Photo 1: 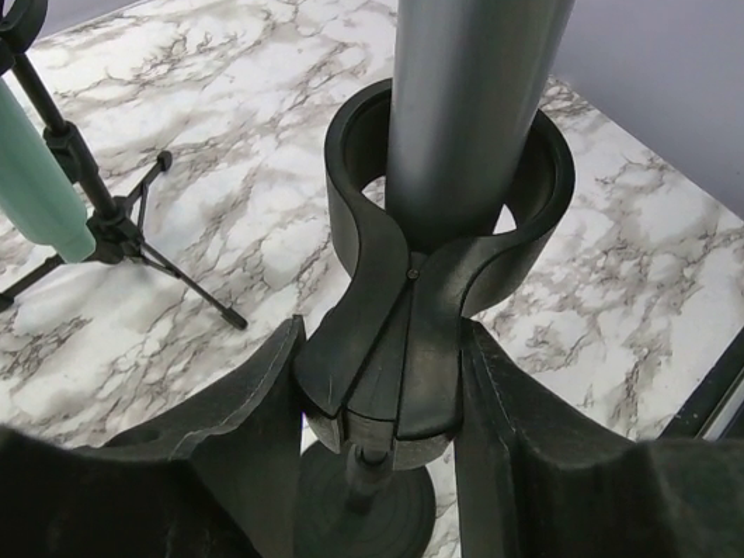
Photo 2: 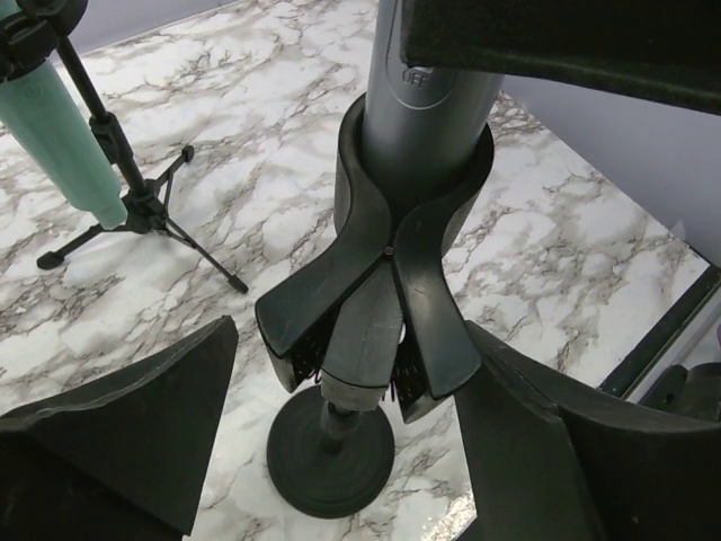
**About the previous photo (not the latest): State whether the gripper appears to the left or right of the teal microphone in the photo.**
right

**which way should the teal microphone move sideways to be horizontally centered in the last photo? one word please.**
right

